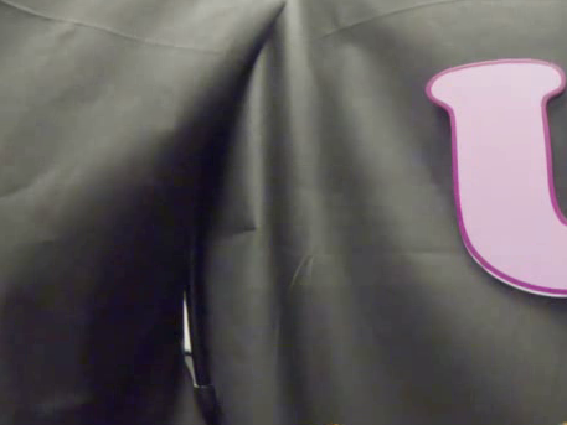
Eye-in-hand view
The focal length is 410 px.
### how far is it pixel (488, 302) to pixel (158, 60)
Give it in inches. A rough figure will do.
around 17 inches

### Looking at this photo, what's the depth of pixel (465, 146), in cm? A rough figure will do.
around 38 centimetres

